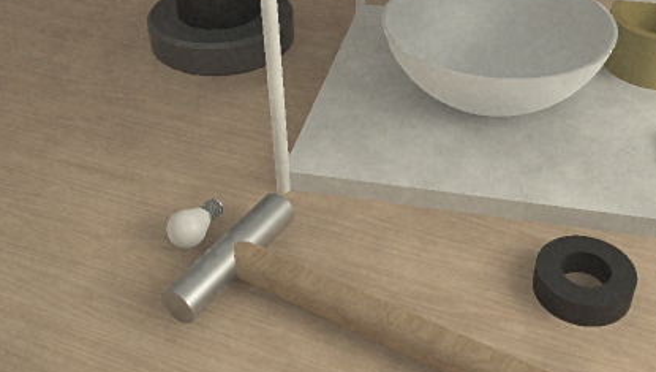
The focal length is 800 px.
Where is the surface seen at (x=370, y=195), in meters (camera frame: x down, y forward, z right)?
(0.007, 0.600, 0.032)

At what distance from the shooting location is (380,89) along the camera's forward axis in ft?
2.267

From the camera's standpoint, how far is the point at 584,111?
656 mm

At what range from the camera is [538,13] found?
713mm

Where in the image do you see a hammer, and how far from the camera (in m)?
(381,323), 0.480 m

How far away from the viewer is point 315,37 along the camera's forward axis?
2.633 ft

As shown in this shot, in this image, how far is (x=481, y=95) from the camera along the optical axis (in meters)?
0.593

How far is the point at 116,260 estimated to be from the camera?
22.13 inches

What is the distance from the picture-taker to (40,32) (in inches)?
32.46

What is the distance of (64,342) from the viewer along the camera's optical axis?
1.664ft
